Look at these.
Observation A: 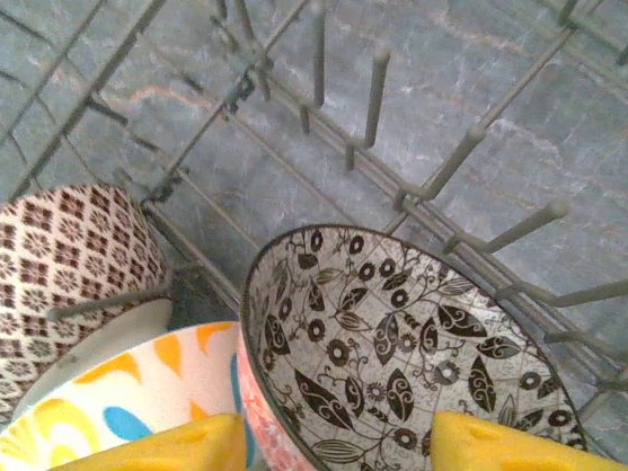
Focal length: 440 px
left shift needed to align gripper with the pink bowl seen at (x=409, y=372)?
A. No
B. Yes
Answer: A
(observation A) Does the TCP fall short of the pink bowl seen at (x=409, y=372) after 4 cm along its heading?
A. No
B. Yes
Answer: B
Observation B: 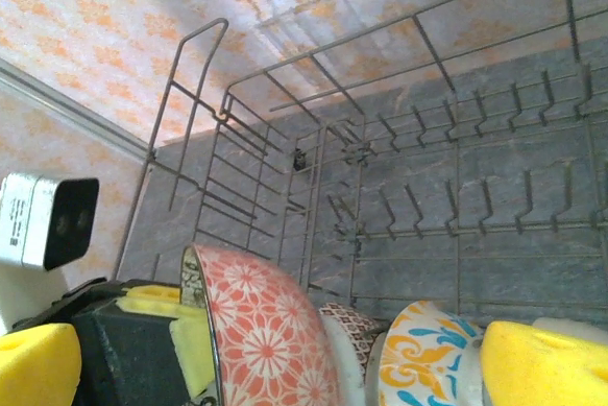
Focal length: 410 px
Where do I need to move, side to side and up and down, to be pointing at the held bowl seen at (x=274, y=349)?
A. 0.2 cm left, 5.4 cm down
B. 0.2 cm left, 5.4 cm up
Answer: A
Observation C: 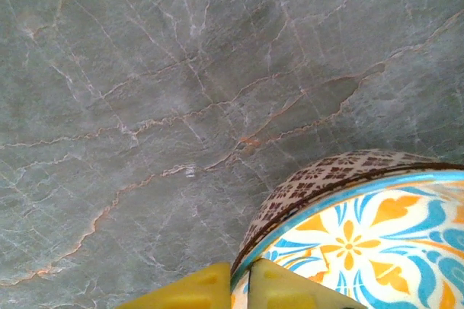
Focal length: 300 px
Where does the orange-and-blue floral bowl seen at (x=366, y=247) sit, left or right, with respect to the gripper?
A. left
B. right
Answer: B
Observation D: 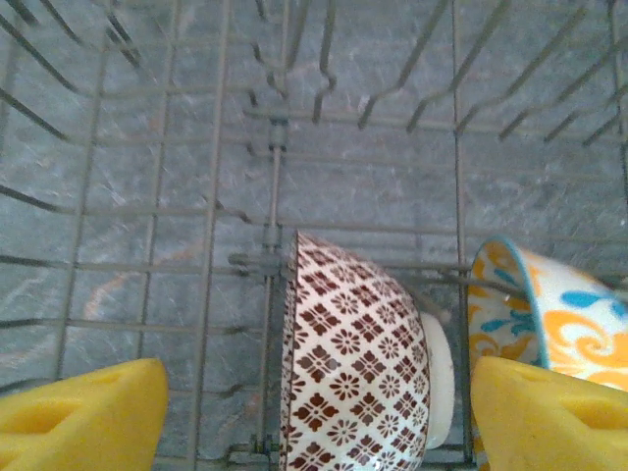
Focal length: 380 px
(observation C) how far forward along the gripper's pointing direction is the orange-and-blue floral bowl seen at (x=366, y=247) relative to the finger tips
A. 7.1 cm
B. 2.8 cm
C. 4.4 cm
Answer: C
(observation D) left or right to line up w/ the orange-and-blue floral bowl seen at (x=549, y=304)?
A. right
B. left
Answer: A
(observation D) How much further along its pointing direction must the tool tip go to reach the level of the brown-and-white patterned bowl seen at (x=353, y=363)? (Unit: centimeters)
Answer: 1.5 cm
